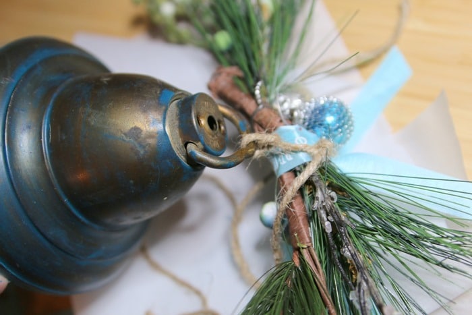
[request] Determine the physical width of the bell hanging loop at <229, 158>. (Unit: cm) Use a full sentence.
[reply] The bell hanging loop at <229, 158> measures 2.6cm across.
[request] So how far away from us is the blue beaded ball ornament at <321, 117> in this picture, in cm? Use a full sentence.
[reply] The estimated depth of the blue beaded ball ornament at <321, 117> from the camera is 28.4cm.
[request] Give me a length estimate for the blue beaded ball ornament at <321, 117>. (Unit: cm) Use a full sentence.
[reply] The estimated length of the blue beaded ball ornament at <321, 117> is 3.5cm.
[request] Tell me how far into the scene the bell hanging loop at <229, 158> sits, measured from the camera. (Unit: cm) Use a full sentence.
[reply] Looking through the camera, the bell hanging loop at <229, 158> is about 26.1cm away.
[request] Estimate, in the real 3D scene, the distance from the blue beaded ball ornament at <321, 117> to the bell hanging loop at <229, 158>. (Unit: cm) Use a full sentence.
[reply] Measured in 3D, the distance from the blue beaded ball ornament at <321, 117> to the bell hanging loop at <229, 158> is 5.1cm.
